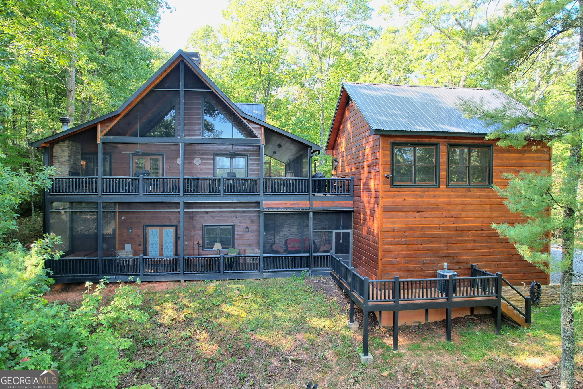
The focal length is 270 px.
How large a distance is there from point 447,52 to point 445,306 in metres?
20.2

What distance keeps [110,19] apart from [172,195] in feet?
46.4

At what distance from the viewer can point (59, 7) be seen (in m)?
8.84

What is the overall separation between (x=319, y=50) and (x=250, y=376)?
77.6 ft

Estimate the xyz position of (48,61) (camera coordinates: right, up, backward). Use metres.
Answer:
(-11.28, 6.17, -12.64)

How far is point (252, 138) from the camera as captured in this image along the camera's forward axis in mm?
11867

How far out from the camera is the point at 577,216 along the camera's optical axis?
5.75m

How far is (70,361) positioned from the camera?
528 centimetres

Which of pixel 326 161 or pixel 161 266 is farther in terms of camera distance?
pixel 326 161

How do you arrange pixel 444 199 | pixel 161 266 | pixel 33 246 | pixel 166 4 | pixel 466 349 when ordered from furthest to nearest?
pixel 166 4 > pixel 161 266 > pixel 444 199 > pixel 466 349 > pixel 33 246

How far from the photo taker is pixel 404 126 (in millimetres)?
8930

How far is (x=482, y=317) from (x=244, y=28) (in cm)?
2448

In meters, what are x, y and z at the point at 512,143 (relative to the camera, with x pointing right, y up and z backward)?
(5.37, 1.24, -6.60)

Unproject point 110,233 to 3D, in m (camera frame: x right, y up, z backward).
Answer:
(-8.50, -1.81, -12.75)

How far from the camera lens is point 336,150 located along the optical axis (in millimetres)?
14367

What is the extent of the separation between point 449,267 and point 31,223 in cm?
2190

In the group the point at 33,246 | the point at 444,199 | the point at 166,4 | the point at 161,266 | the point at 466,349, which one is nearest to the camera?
the point at 33,246

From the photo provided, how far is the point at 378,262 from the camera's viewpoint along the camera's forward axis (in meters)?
8.93

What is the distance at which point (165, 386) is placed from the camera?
656 cm

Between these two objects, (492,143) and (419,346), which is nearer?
(419,346)

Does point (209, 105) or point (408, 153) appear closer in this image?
point (408, 153)

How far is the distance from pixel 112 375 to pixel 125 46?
19.9 metres

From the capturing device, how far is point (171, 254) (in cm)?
1271
